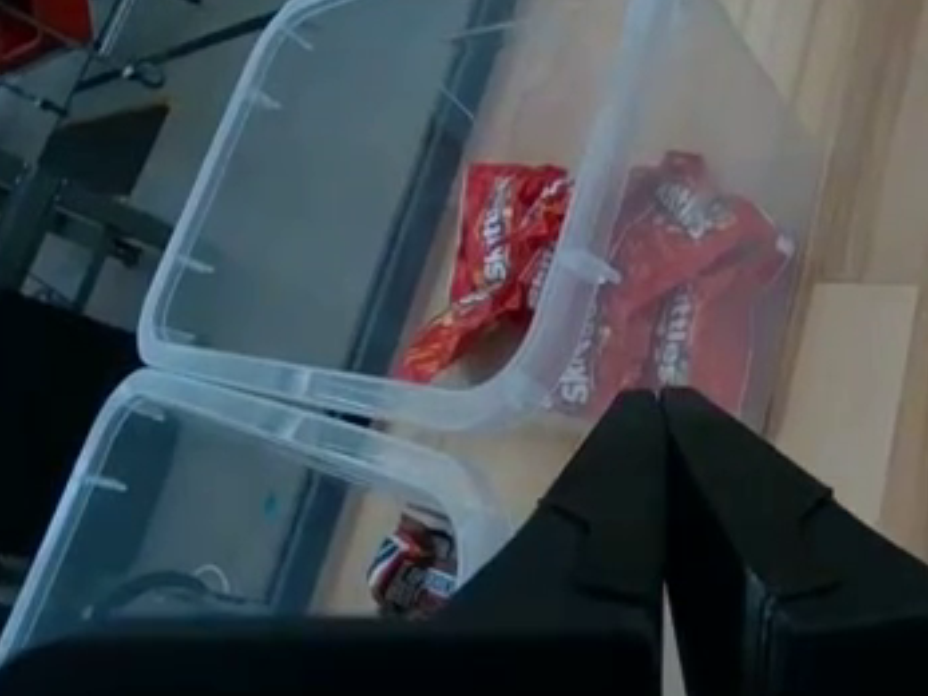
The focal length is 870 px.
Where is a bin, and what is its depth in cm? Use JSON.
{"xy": [431, 46], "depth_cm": 44.3}
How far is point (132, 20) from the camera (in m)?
3.750
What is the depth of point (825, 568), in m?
0.063
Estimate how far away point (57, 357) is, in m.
2.115
